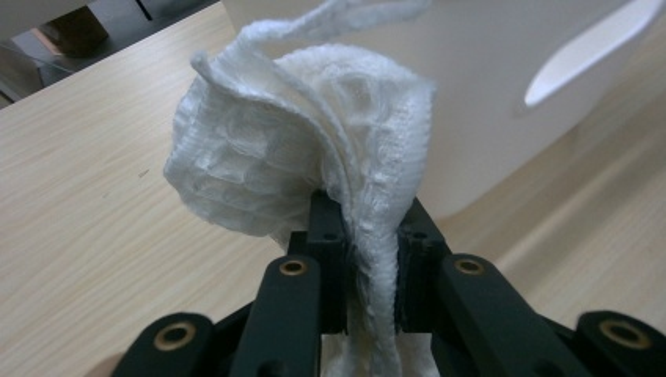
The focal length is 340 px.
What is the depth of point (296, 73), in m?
0.088
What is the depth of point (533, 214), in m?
0.206
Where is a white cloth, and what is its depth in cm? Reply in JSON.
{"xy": [307, 157], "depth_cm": 9.5}
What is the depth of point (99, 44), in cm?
174.8
